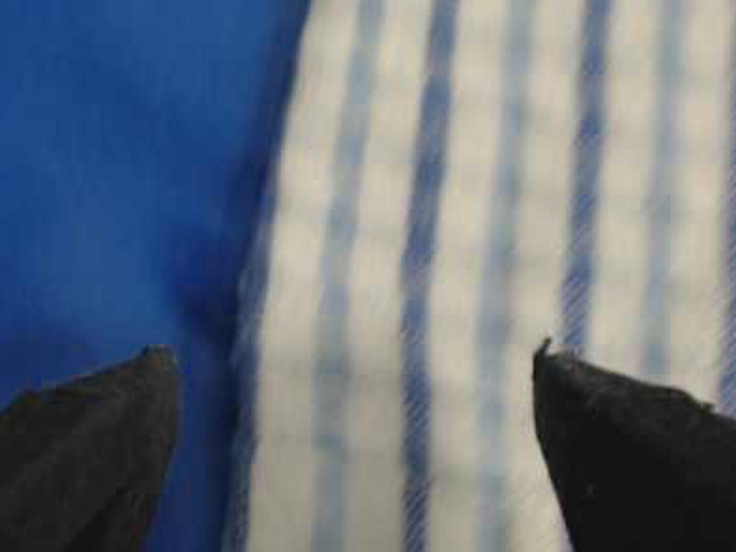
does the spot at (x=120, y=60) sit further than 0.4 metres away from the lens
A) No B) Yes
A
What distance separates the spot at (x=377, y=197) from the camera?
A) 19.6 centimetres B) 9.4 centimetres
A
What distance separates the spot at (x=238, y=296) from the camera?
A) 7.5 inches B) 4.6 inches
A
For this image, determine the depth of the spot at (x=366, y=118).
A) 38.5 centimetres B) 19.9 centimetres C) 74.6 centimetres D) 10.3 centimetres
B
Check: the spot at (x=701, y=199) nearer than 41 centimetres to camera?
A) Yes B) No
A
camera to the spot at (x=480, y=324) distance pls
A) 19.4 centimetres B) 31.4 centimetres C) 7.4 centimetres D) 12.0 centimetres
A
